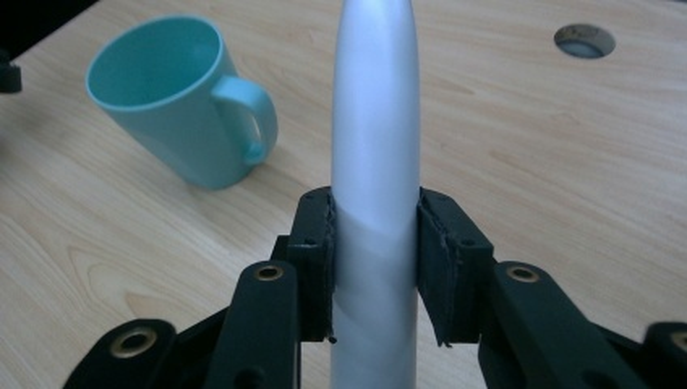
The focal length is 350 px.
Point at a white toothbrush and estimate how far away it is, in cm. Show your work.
Pixel: (373, 162)
Edges: (332, 194), (418, 194)
Size in pixels = 418 - 332 = 86 px
Real size ≈ 2.3 cm
Depth = focal length * real size / size in pixels = 350 * 2.3 / 86 = 9.4 cm
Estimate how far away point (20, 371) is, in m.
0.229
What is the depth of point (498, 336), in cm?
6.9
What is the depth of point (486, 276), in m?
0.074
